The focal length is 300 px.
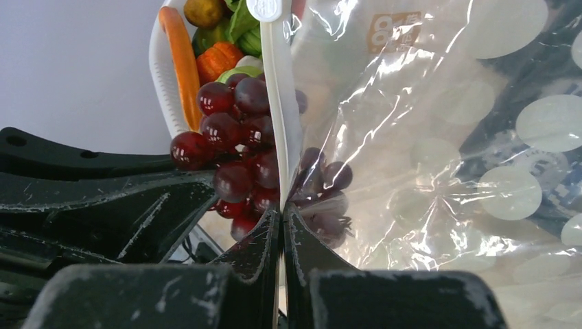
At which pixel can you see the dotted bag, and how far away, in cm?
(439, 137), 27.9 cm

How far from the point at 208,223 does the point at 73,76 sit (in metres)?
0.363

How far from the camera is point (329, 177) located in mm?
177

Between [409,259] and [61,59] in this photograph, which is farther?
[61,59]

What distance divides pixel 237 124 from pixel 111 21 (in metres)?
0.535

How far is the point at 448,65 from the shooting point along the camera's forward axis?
0.913ft

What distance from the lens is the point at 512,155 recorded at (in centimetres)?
24.4

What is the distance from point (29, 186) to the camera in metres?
0.138

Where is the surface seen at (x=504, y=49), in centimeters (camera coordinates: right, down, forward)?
(18.3, -10.1, 25.1)

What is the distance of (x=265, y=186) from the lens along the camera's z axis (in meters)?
0.164

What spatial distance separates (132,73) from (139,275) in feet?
2.173

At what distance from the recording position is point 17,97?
0.493 m

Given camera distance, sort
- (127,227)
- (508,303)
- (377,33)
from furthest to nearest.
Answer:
(377,33) > (508,303) > (127,227)

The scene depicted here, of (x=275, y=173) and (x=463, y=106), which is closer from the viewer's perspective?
(x=275, y=173)

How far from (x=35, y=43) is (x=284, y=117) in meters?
0.570

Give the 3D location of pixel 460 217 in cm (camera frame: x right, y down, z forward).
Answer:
(15.1, 4.5, 26.2)

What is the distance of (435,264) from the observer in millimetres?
268

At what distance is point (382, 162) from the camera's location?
305 millimetres
